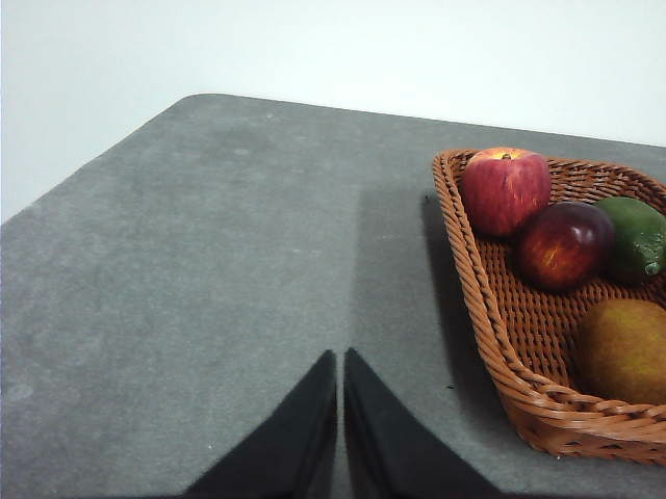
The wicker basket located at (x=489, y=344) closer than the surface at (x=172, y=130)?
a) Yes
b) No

a

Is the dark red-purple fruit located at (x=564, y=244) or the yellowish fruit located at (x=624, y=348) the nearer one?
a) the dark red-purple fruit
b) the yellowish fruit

b

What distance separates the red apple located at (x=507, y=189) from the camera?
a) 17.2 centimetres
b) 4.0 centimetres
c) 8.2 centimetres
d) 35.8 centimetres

d

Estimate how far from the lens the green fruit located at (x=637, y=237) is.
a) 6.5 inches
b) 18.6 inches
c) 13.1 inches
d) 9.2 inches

c

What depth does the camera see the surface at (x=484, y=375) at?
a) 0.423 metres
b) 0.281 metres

b

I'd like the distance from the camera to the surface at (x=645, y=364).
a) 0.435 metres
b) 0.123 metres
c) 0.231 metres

c

